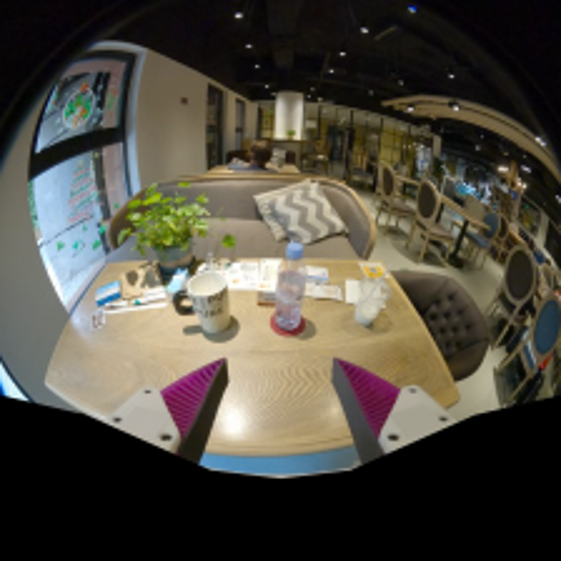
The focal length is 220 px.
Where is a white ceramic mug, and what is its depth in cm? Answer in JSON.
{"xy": [216, 311], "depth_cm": 46.2}
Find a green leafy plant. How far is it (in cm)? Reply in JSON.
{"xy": [166, 224], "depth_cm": 56.2}
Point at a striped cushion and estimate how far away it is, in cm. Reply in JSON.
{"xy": [306, 216], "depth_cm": 134.1}
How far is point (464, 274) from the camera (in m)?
2.172
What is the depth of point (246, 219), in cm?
159.8
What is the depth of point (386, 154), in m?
5.099
